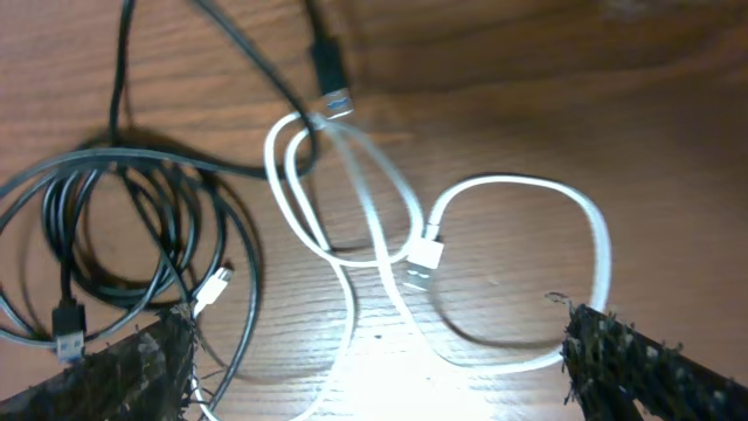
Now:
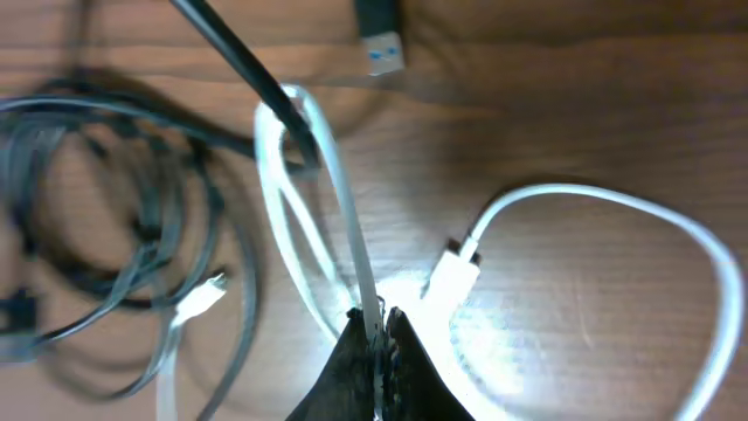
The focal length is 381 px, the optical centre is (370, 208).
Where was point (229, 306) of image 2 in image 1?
[234, 293]
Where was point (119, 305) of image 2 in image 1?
[146, 308]
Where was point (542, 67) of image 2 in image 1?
[437, 105]
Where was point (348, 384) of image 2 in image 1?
on the gripper
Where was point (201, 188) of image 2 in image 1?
[212, 208]
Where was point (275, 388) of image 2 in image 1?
[276, 358]
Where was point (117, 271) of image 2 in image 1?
[144, 282]
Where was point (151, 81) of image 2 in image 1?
[171, 134]
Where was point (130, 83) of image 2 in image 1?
[155, 137]
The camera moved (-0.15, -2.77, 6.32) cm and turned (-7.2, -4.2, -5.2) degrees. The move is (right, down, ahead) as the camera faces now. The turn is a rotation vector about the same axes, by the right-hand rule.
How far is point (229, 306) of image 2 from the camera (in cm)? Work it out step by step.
Same point in image 1: (234, 293)
Lens distortion: small
Corrected for the turn = (234, 293) rotated by (7.2, 4.2, 5.2) degrees = (262, 232)
Shift in y = 232 - 306 = -74 px
Pixels from centre = 232 - 208 = 24 px
Depth = (focal length * move down - pixels from centre * move ahead) / shift = (381 * (-2.77) - 24 * 6.32) / (-74) = (-1055.37 - 151.68) / (-74) = -1207.05 / (-74) = 16.3 cm
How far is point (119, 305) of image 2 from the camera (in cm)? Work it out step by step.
Same point in image 1: (146, 308)
Lens distortion: small
Corrected for the turn = (146, 308) rotated by (7.2, 4.2, 5.2) degrees = (181, 237)
Shift in y = 237 - 305 = -68 px
Pixels from centre = 237 - 208 = 29 px
Depth = (focal length * move down - pixels from centre * move ahead) / shift = (381 * (-2.77) - 29 * 6.32) / (-68) = (-1055.37 - 183.28) / (-68) = -1238.65 / (-68) = 18.2 cm
